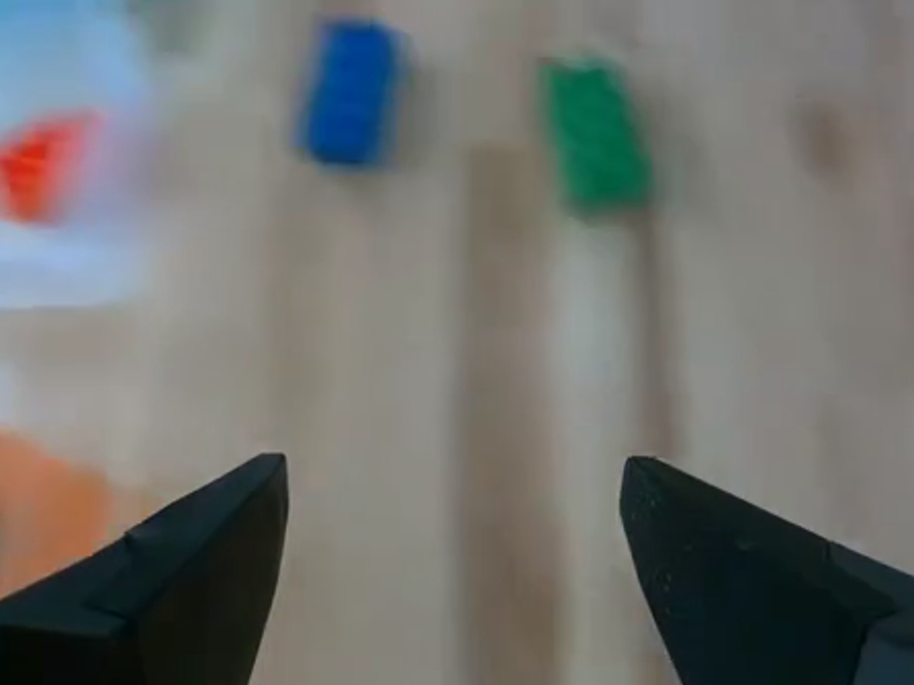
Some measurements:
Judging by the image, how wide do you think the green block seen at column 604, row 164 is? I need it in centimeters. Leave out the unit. 3.3
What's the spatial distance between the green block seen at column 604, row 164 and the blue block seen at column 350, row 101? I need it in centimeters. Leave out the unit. 11.3
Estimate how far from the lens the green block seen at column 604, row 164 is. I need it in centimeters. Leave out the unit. 26.0
